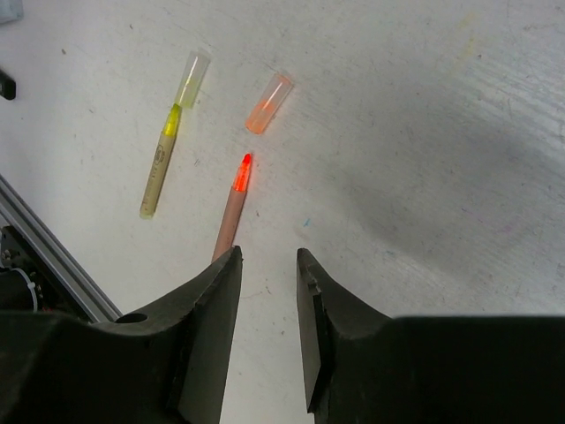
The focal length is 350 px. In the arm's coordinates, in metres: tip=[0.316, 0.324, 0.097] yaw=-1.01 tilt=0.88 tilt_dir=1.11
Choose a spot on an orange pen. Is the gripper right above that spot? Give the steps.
Orange pen: pixel (226, 234)
Where the gripper would land: (340, 226)
Error right in the picture ≈ -0.085 m
Error up in the picture ≈ -0.014 m
Picture right, in the arm's axes = (cos(yaw), sin(yaw)) = (cos(-1.01), sin(-1.01)) = (0.532, -0.847)
Picture up, in the arm's axes = (-sin(yaw), cos(yaw)) = (0.847, 0.532)
Move = error right × picture right + error up × picture up = -0.085 × (0.532, -0.847) + (-0.014) × (0.847, 0.532) = (-0.057, 0.065) m
Goal = tip + move = (0.316, 0.324) + (-0.057, 0.065) = (0.259, 0.389) m
Length of the move = √((-0.057)² + 0.065²) = 0.086 m
Lined up (within 0.02 m)? 0.086 ≥ 0.02, so no
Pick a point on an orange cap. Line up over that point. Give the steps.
Orange cap: pixel (279, 87)
Where the gripper would land: (340, 226)
Error right in the picture ≈ -0.038 m
Error up in the picture ≈ 0.084 m
Picture right, in the arm's axes = (cos(yaw), sin(yaw)) = (cos(-1.01), sin(-1.01)) = (0.532, -0.847)
Picture up, in the arm's axes = (-sin(yaw), cos(yaw)) = (0.847, 0.532)
Move = error right × picture right + error up × picture up = -0.038 × (0.532, -0.847) + 0.084 × (0.847, 0.532) = (0.051, 0.077) m
Goal = tip + move = (0.316, 0.324) + (0.051, 0.077) = (0.367, 0.401) m
Length of the move = √(0.051² + 0.077²) = 0.092 m
Lined up before the move (within 0.02 m)? 0.092 ≥ 0.02, so no
